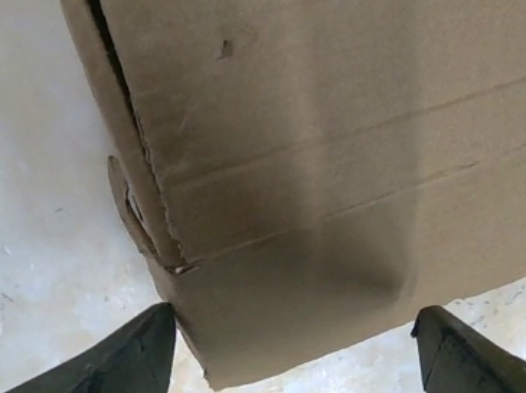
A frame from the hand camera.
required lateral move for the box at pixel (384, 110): Right
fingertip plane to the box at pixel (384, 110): 2 cm
